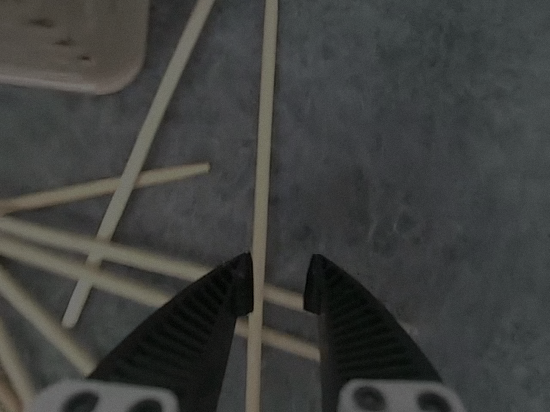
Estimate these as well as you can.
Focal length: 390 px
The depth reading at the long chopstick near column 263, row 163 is 17.1cm.
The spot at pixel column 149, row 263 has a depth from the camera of 16.2cm.
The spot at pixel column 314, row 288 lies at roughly 11.7cm from the camera.
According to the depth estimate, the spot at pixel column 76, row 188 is 16.1cm from the camera.
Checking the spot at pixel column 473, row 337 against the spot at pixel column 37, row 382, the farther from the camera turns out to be the spot at pixel column 473, row 337.
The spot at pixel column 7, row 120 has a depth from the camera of 15.9cm.
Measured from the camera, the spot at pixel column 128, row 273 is 16.9cm away.
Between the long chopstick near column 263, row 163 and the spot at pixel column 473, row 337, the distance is 13.4cm.
